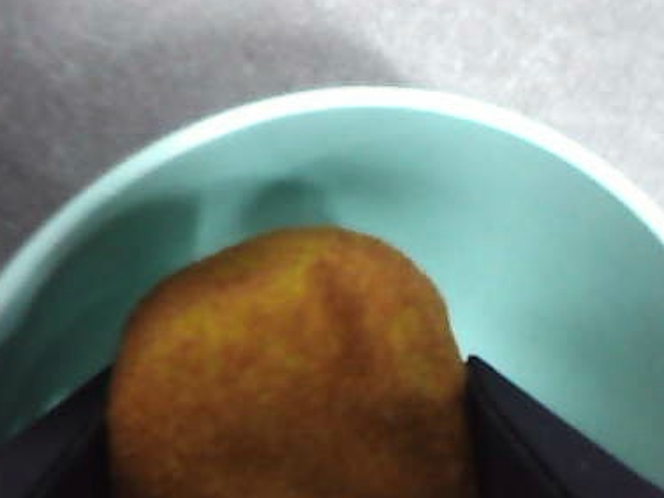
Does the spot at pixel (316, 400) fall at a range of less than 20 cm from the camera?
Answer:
Yep.
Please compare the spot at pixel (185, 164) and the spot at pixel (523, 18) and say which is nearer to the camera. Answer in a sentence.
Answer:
The spot at pixel (185, 164) is nearer the lens.
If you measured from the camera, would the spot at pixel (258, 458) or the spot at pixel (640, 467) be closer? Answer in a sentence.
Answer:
The spot at pixel (258, 458) sits closer.
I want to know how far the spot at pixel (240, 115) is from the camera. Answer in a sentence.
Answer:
Its depth is about 10.9 cm.
